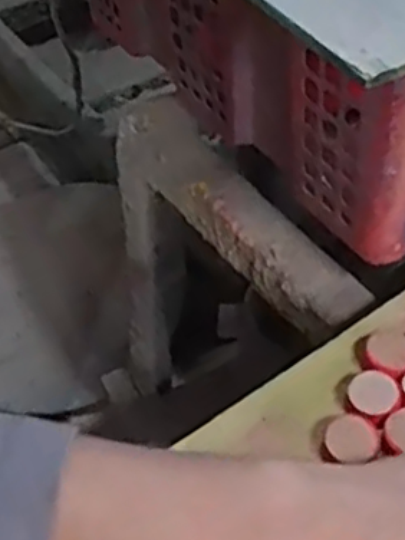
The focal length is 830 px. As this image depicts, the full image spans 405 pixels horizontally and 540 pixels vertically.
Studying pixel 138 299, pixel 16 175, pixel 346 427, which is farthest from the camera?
pixel 16 175

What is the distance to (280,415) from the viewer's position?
1.194ft

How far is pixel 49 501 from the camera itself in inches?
11.16

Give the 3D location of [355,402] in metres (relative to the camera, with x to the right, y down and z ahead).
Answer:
(0.064, 0.055, 0.353)

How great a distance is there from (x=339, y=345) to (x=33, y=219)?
80.3cm

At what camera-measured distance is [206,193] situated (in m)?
0.484

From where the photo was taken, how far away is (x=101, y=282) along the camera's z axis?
1066 millimetres

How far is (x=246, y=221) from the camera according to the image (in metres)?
0.472

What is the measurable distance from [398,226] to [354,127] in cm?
5.7

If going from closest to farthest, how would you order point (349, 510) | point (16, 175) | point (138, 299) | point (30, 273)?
1. point (349, 510)
2. point (138, 299)
3. point (30, 273)
4. point (16, 175)

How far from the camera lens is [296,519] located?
0.278m

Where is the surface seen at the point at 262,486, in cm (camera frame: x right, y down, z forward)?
(2.0, 7.0, 28.3)

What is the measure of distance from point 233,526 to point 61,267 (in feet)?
2.777

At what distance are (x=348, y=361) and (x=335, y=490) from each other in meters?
0.097

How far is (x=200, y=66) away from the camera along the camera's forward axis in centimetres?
46.6

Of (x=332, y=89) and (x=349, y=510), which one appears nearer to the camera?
(x=349, y=510)

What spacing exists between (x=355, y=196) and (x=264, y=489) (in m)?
0.159

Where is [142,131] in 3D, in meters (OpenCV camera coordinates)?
(-0.038, -0.089, 0.527)

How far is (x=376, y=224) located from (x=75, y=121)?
0.877 m

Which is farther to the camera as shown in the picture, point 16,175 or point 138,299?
point 16,175

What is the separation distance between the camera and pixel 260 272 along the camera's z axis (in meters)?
0.456

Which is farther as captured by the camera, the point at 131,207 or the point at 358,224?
the point at 131,207

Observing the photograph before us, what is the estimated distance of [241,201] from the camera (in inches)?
18.90
